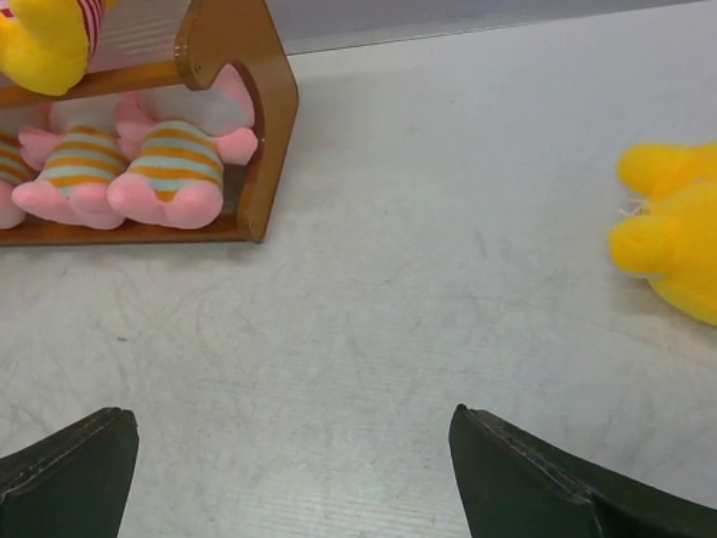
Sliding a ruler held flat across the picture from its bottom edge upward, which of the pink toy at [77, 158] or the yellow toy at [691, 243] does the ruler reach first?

The yellow toy.

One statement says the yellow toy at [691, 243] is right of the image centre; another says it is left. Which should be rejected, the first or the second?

The second.

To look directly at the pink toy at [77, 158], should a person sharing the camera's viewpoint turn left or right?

Left.

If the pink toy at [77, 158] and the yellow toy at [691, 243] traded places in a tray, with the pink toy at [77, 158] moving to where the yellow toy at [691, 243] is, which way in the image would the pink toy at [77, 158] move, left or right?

Right.

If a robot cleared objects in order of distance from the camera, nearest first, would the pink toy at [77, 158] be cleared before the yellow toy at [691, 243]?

No.

